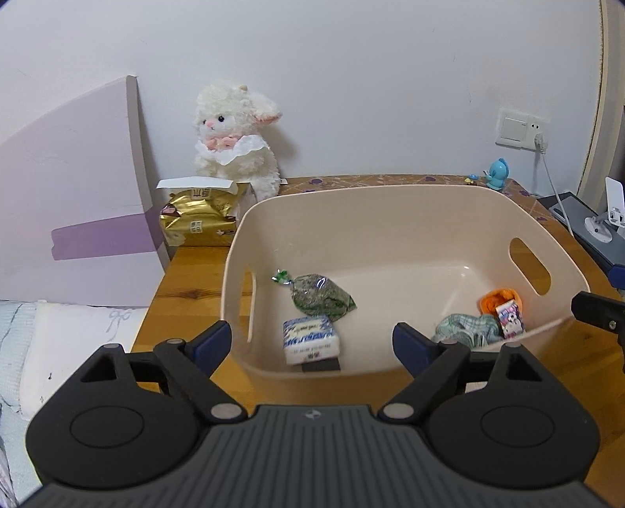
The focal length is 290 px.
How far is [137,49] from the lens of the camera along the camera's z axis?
410 millimetres

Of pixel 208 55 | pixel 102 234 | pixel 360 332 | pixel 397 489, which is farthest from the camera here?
pixel 102 234

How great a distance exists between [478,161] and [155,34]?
30.14 inches

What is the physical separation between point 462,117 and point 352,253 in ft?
1.48

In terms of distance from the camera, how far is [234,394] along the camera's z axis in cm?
25.2

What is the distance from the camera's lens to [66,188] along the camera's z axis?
498 millimetres

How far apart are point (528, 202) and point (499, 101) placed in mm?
239

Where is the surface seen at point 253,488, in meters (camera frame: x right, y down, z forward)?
(-0.010, 0.040, 0.037)

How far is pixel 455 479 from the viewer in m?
0.04

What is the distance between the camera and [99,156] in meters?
0.48

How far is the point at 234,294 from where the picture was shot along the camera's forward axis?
211 mm

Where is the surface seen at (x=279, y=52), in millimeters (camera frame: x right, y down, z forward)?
(-63, -379, 455)

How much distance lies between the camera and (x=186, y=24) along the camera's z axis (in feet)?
1.30

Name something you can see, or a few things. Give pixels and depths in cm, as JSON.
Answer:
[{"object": "blue-and-white patterned box", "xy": [311, 340], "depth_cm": 24.0}, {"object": "gold tissue pack", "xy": [199, 219], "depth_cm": 41.8}, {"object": "green bag", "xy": [322, 297], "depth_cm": 30.3}, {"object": "lilac board", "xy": [77, 211], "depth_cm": 52.6}, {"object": "white plush lamb", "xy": [234, 144], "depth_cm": 45.5}, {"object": "small cartoon-printed box", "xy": [510, 319], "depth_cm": 23.7}]

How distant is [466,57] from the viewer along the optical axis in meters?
0.45

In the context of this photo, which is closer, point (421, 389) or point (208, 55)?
point (421, 389)

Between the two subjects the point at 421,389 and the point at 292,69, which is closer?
the point at 421,389

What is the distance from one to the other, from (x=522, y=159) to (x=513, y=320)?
57.7 centimetres
